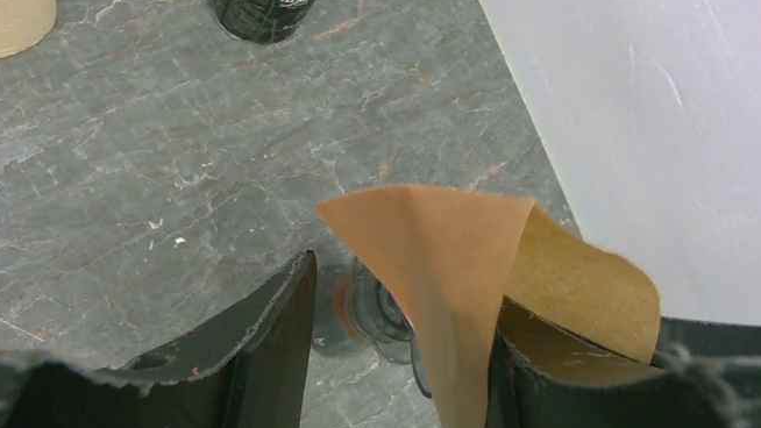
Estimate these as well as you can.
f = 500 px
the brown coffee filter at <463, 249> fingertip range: 1.8 in
